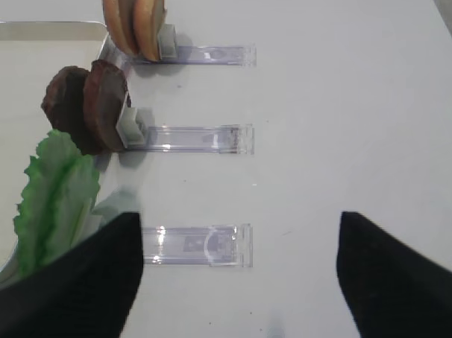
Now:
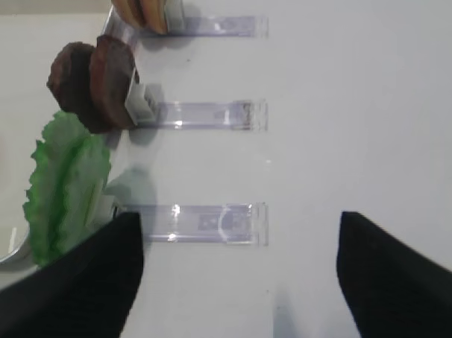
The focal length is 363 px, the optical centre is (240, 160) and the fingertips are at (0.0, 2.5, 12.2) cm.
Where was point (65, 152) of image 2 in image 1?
[57, 170]
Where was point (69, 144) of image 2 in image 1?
[61, 161]
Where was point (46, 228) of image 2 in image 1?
[34, 242]
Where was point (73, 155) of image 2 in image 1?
[64, 173]
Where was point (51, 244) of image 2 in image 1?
[38, 260]
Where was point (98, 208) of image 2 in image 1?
[86, 227]
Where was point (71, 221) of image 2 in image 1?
[59, 237]
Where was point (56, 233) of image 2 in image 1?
[43, 248]
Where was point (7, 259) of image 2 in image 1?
out of view
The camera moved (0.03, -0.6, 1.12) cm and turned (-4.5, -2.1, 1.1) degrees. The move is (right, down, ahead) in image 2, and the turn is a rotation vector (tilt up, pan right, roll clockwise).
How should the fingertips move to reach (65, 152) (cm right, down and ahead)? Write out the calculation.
Same point in image 1: (57, 170)
Lens distortion: small
With the camera's turn undone = (57, 170) rotated by (4.5, 2.1, -1.1) degrees = (73, 145)
Parallax in x = 73 - 65 = 8 px, too small to triangulate
Depth by eye ≈ 24.9 cm
Right of the camera = (x - centre x) × depth / focal length = (65 - 240) × 24.9 / 363 = -12.0 cm
Down from the camera = (y - centre y) × depth / focal length = (152 - 160) × 24.9 / 363 = -0.5 cm
From the fingertips = (right, down, depth) - fingertips = (-12.0, -0.5, 24.9) - (0.0, 2.5, 12.2) = (-12.0, -3.0, 12.7) cm
If I closed now, would that point be between the fingertips? no
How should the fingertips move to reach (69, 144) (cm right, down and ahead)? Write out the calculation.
Same point in image 1: (61, 161)
Lens distortion: small
With the camera's turn undone = (61, 161) rotated by (4.5, 2.1, -1.1) degrees = (77, 136)
Parallax in x = 77 - 69 = 8 px, too small to triangulate
Depth by eye ≈ 25.7 cm
Right of the camera = (x - centre x) × depth / focal length = (69 - 240) × 25.7 / 363 = -12.1 cm
Down from the camera = (y - centre y) × depth / focal length = (144 - 160) × 25.7 / 363 = -1.1 cm
From the fingertips = (right, down, depth) - fingertips = (-12.1, -1.1, 25.7) - (0.0, 2.5, 12.2) = (-12.1, -3.6, 13.5) cm
If I closed now, would that point be between the fingertips? no
